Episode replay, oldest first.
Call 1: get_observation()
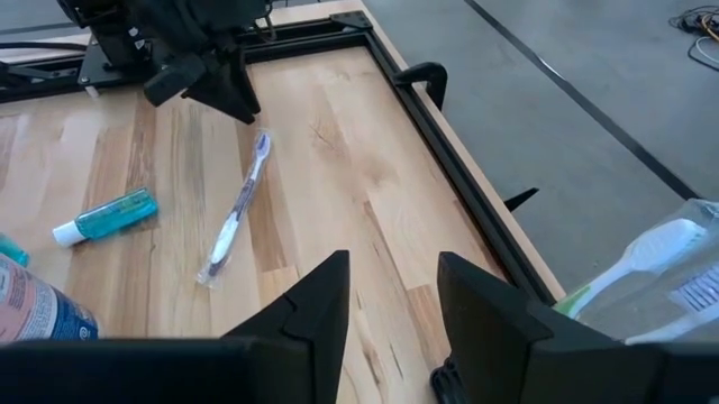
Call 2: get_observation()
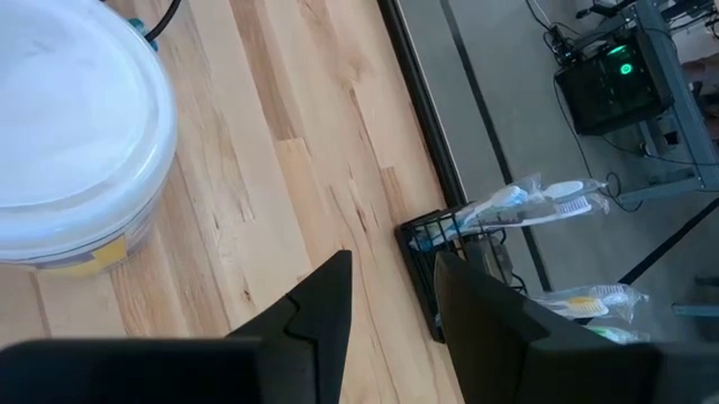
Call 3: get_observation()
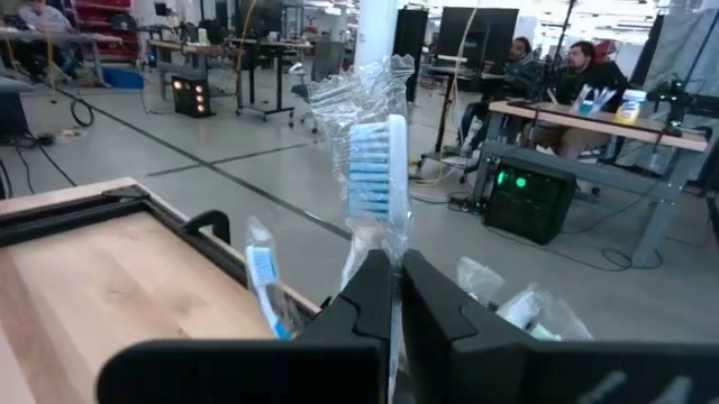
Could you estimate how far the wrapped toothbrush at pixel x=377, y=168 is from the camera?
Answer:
Approximately 111 mm.
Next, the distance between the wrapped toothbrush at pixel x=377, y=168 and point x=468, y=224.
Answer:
approx 2683 mm
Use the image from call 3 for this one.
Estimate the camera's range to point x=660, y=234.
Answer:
It's 2290 mm away.
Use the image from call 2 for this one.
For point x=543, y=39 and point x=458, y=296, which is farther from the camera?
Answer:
It would be point x=543, y=39.
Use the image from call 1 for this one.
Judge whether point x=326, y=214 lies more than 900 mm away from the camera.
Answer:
No
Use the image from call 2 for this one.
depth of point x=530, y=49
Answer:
The depth is 2426 mm.
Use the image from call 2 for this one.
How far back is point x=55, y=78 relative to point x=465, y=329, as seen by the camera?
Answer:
Around 50 mm deeper.
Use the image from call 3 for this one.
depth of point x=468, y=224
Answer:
I'd estimate 2667 mm.
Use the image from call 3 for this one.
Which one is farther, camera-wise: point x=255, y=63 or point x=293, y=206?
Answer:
Point x=255, y=63 is more distant.
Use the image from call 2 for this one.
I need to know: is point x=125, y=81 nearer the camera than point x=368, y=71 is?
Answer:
Yes
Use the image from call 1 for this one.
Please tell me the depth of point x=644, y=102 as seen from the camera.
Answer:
Looks like 1878 mm.
